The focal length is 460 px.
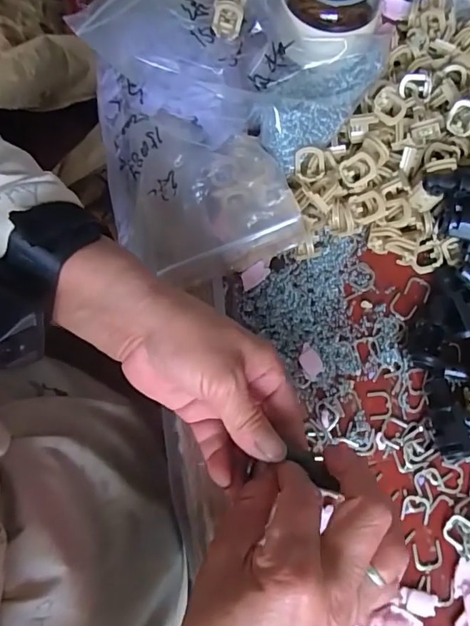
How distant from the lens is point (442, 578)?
0.31 m

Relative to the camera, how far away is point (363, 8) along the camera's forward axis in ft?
1.06

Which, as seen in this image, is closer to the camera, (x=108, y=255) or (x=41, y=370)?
(x=108, y=255)

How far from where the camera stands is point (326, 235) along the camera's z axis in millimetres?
347

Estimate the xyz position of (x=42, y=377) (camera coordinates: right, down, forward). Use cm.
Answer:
(-13.5, 4.2, 36.5)

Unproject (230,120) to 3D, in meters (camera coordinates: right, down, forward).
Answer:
(0.000, -0.151, 0.346)

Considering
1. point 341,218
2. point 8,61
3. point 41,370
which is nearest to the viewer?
point 341,218

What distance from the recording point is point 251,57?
13.37 inches

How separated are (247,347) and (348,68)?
239 millimetres

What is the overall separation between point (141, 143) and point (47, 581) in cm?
27.4

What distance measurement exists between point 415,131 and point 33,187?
0.26 m

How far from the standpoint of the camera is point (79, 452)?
1.061 feet

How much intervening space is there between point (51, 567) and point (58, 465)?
0.06m

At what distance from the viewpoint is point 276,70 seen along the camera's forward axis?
33.7 centimetres

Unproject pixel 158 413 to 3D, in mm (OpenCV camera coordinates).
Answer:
(-63, 85, 438)

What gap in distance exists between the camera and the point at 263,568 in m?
0.20

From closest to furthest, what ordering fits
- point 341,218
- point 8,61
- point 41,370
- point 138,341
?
point 138,341 → point 341,218 → point 41,370 → point 8,61

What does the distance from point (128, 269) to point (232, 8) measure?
22.9cm

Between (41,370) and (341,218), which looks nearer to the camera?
(341,218)

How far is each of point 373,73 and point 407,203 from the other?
10.7 cm

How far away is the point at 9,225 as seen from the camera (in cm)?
26.0

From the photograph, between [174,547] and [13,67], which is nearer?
[174,547]

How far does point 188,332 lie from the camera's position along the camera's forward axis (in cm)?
24.0
